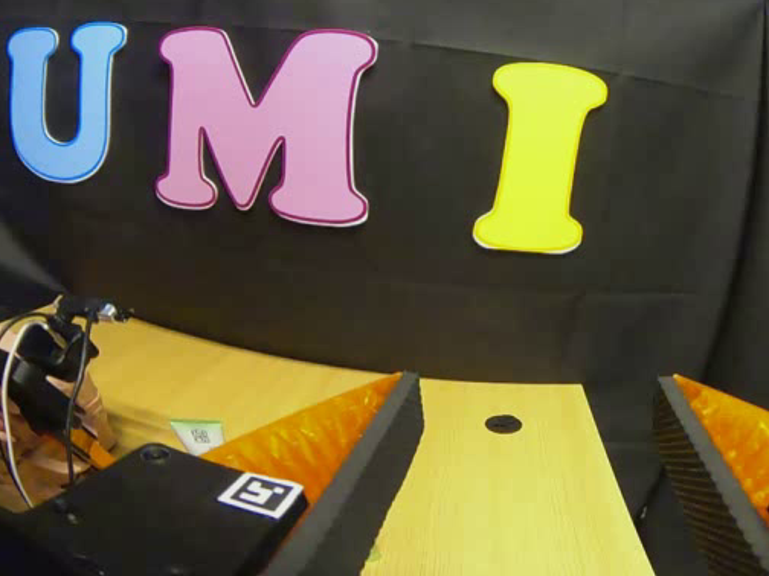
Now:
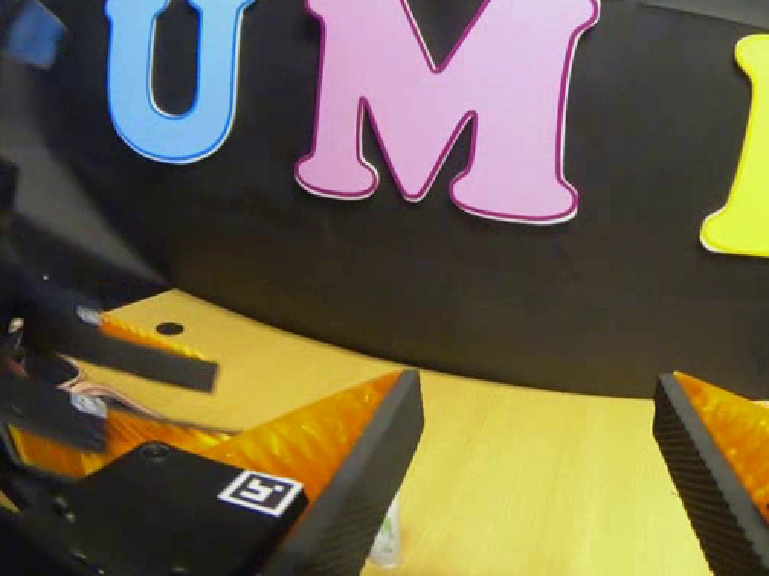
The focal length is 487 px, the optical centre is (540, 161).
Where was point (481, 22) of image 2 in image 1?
[286, 65]
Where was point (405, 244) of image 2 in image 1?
[240, 246]
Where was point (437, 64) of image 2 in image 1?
[254, 100]
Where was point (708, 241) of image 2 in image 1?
[481, 239]
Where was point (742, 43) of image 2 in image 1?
[499, 72]
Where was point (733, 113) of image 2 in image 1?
[494, 131]
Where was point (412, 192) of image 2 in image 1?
[242, 203]
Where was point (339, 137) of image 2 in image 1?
[186, 160]
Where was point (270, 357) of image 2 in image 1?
[150, 353]
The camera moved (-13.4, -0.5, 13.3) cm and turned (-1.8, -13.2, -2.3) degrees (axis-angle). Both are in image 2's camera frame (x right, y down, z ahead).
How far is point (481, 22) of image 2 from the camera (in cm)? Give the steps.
In image 1: (286, 65)
Lens distortion: too large to triangulate
Depth: about 54.7 cm
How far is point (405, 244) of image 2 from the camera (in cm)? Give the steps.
In image 1: (240, 246)
Lens distortion: too large to triangulate
Depth: about 60.5 cm
